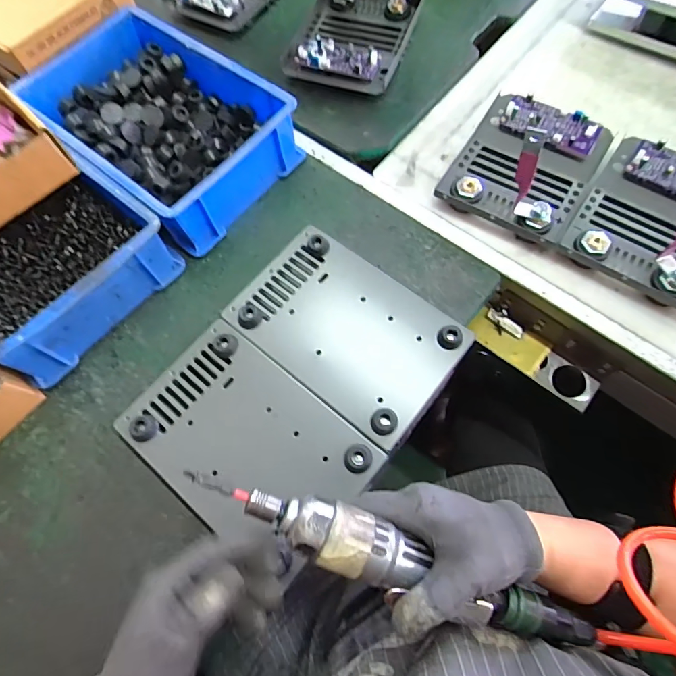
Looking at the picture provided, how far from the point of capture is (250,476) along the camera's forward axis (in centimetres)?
41.5

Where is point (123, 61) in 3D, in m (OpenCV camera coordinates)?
(-0.290, -0.374, 0.603)

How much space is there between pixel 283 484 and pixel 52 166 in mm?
390

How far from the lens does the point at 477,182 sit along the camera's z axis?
509 millimetres

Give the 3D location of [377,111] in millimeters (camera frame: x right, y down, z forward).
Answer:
(53, -305, 587)

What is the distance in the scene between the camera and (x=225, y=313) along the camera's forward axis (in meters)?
0.475

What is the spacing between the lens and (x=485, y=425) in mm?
704

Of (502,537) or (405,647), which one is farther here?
(405,647)

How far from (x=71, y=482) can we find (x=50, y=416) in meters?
0.075

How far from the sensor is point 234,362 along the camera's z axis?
1.489ft

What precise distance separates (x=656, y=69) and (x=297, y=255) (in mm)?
595

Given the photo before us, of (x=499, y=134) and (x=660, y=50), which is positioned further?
(x=660, y=50)

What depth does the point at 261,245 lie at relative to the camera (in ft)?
1.738

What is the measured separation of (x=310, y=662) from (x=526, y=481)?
333mm

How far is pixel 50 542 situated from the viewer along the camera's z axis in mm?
422

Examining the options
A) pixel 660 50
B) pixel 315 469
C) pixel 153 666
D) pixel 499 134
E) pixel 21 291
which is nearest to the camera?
pixel 153 666

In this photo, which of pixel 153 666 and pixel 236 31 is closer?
pixel 153 666

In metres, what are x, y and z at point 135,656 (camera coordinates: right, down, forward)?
(-0.122, 0.192, 0.272)

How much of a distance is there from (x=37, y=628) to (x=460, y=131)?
70.8cm

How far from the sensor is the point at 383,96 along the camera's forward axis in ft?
1.955

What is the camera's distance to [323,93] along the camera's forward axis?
611mm

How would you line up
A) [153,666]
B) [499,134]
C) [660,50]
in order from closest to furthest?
[153,666]
[499,134]
[660,50]

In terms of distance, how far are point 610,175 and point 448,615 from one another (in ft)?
1.722
